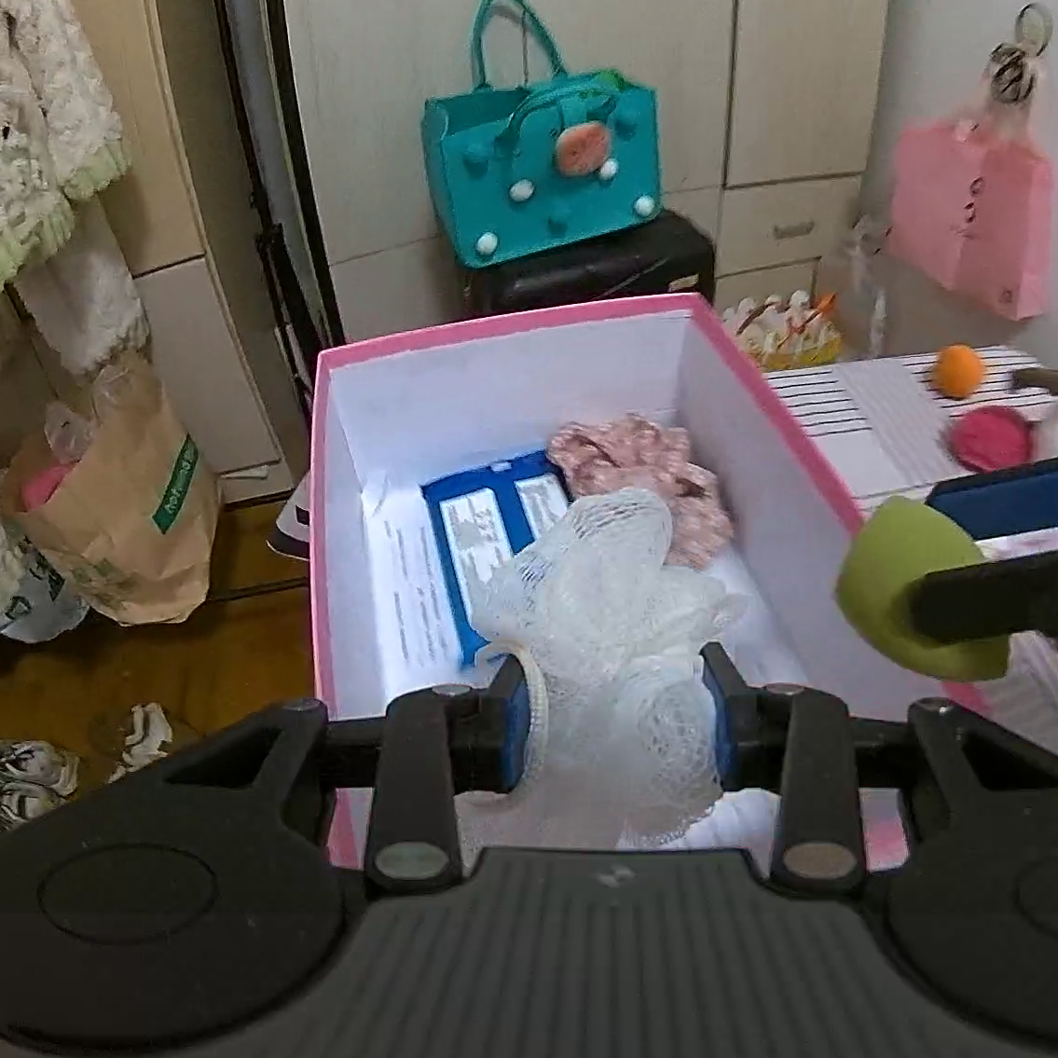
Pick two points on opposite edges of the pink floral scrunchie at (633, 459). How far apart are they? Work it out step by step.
Actual size ~ 10.6 cm
Opposite edges: (570, 424), (733, 531)
Apparent size = sqrt((733 - 570)**2 + (531 - 424)**2) = 195 px
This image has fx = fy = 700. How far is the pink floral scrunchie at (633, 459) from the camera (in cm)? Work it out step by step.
Distance from the camera = focal length * actual size / apparent size = 700 * 10.6 / 195 = 38.1 cm
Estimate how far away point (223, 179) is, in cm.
94.2
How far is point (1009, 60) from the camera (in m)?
0.775
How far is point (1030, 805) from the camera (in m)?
0.062
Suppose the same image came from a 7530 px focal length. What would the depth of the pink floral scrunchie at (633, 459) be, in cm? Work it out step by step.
Distance from the camera = focal length * actual size / apparent size = 7530 * 10.6 / 195 = 409.3 cm
